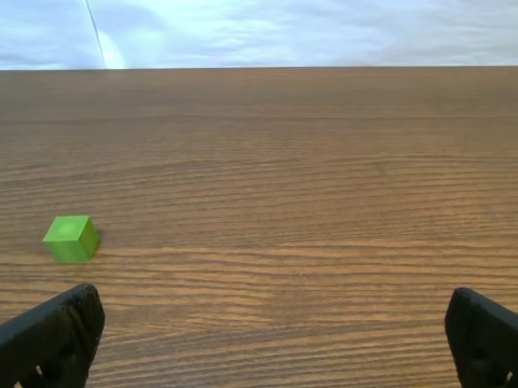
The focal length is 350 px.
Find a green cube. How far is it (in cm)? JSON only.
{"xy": [71, 238], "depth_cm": 26.6}
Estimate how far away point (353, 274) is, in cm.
27.1
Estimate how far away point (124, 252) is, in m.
0.284
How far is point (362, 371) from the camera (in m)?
0.216
